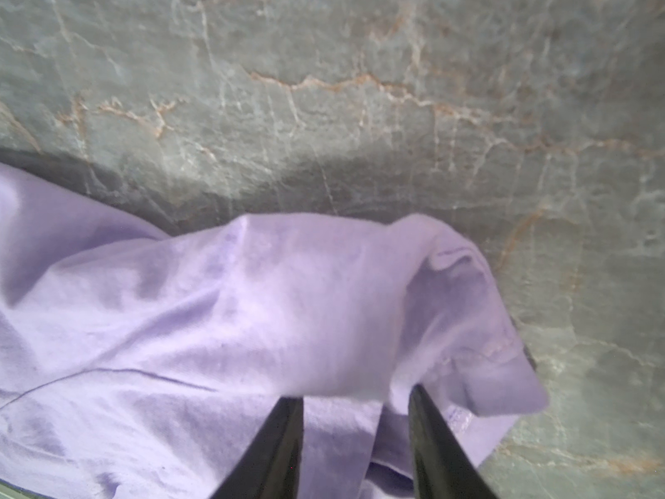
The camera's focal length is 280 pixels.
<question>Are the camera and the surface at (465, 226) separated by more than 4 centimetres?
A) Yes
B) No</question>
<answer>A) Yes</answer>
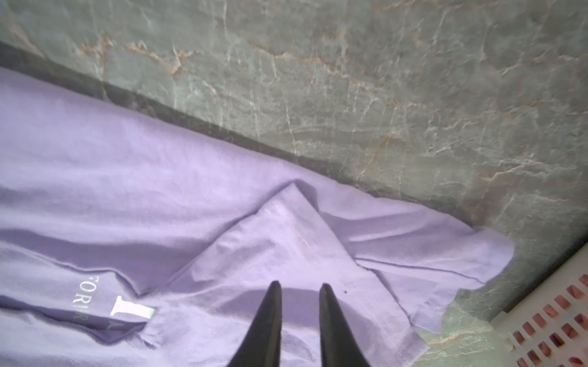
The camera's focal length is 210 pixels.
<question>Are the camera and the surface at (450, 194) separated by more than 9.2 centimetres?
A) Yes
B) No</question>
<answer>A) Yes</answer>
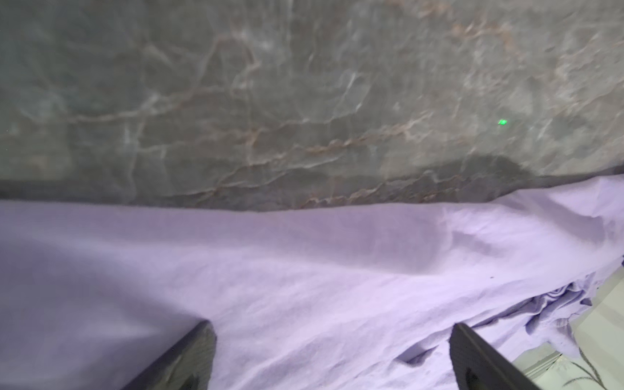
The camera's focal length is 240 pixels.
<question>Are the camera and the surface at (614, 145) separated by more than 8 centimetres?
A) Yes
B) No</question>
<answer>A) Yes</answer>
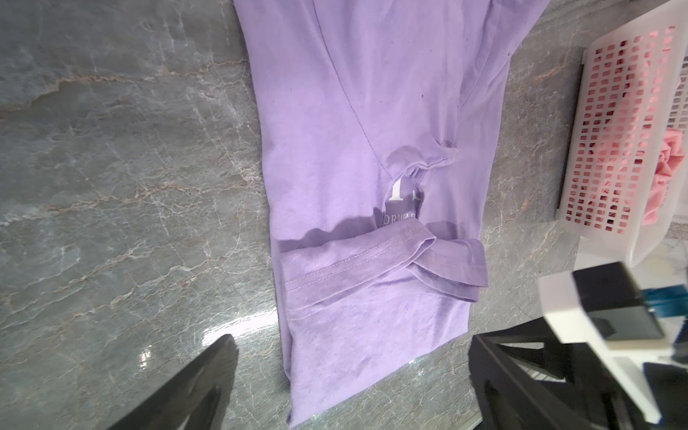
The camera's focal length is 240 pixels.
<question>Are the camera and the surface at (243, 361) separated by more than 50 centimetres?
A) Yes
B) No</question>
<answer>B) No</answer>
